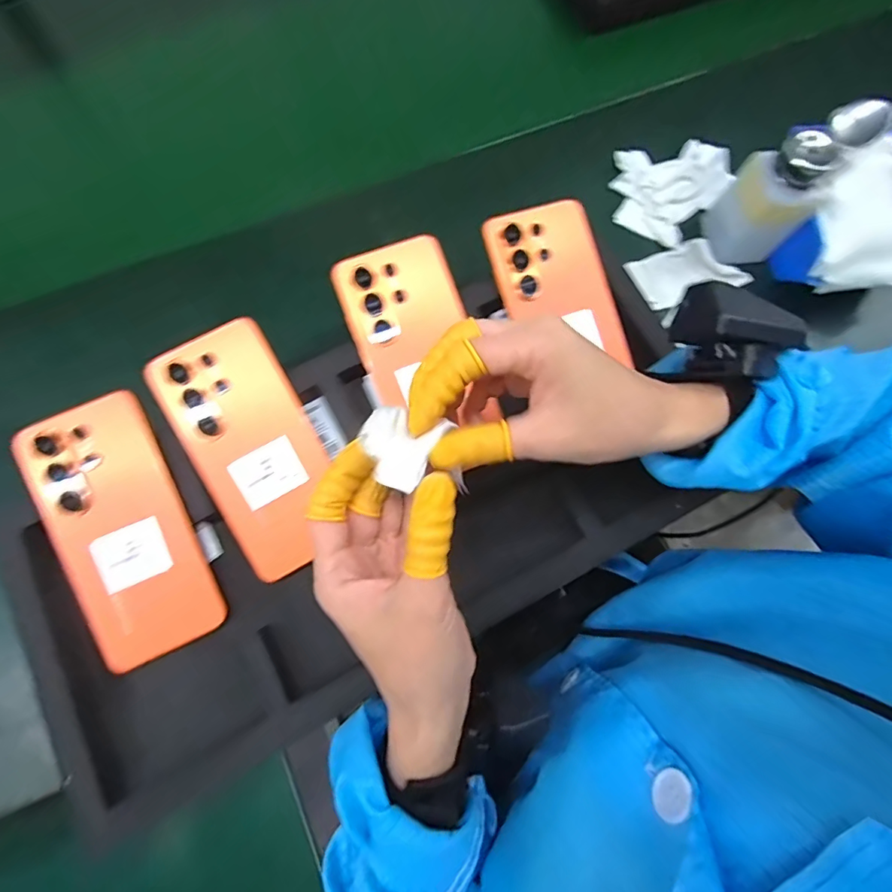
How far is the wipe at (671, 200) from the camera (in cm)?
44.8
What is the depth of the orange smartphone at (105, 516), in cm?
31.0
